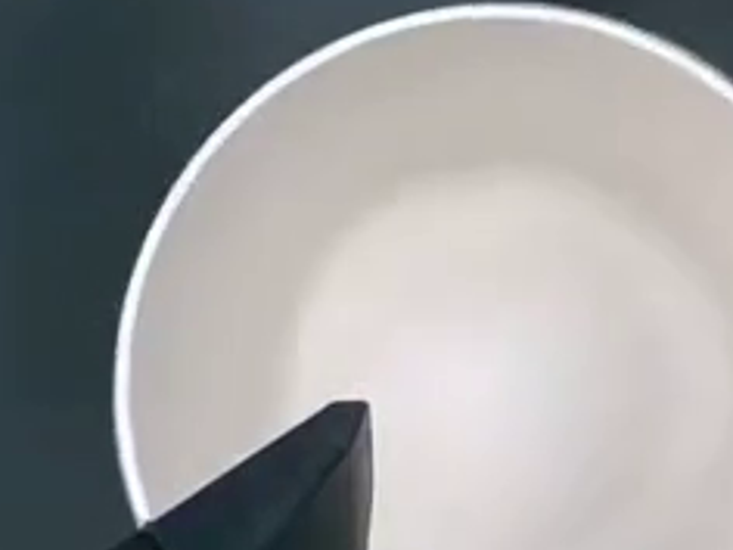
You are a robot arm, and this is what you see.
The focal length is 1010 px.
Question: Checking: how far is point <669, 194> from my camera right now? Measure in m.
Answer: 0.266 m

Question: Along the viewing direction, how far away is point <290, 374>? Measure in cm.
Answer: 29.8 cm

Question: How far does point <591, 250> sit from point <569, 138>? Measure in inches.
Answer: 1.5 in

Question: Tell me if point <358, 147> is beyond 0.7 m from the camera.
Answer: no

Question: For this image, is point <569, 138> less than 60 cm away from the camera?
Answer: yes

